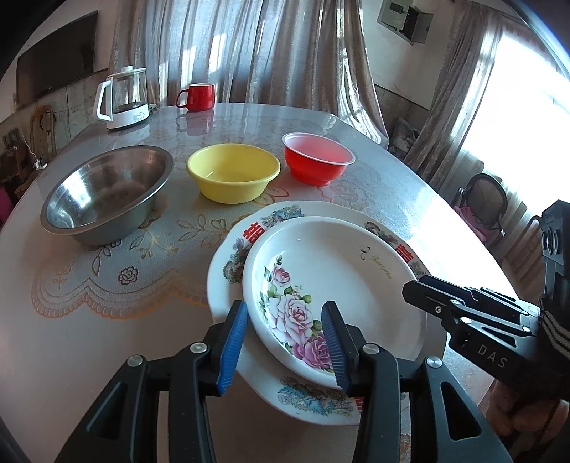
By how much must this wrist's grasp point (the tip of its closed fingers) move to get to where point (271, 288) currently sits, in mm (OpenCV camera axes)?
(-9, -5, 32)

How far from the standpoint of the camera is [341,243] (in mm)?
201

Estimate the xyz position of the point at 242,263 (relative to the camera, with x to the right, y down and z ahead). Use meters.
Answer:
(-0.030, 0.011, 0.157)

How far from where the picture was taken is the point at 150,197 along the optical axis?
6.41 inches

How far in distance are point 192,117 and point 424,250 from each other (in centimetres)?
61.5

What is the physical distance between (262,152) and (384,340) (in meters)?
0.268

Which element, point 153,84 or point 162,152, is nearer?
point 162,152

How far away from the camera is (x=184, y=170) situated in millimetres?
292

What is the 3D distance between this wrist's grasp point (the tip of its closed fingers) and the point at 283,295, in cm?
3.3

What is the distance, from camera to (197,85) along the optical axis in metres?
0.481

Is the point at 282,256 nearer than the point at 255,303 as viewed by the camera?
No

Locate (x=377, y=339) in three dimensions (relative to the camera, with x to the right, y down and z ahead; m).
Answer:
(0.073, 0.072, 0.151)

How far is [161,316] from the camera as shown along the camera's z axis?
0.149m

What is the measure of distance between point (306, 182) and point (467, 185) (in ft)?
6.793

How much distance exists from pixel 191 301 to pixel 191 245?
6.2cm

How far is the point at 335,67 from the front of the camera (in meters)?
1.230

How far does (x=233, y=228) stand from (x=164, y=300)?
8.4cm

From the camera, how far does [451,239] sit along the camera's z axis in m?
0.321

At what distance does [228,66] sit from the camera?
47.24 inches

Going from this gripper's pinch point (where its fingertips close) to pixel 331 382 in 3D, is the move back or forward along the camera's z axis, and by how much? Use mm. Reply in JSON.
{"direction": "back", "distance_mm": 26}

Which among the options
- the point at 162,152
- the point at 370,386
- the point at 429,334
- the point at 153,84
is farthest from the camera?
the point at 153,84

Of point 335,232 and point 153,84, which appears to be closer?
point 335,232

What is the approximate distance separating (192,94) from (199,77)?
1152 millimetres

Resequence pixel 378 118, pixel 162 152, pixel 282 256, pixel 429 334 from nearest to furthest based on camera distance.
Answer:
1. pixel 429 334
2. pixel 282 256
3. pixel 162 152
4. pixel 378 118

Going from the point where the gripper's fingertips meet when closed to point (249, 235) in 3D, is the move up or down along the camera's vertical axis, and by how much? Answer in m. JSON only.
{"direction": "up", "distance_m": 0.046}

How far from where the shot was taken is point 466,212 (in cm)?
141.8

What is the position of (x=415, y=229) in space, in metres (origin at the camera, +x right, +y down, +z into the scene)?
(0.213, -0.032, 0.308)
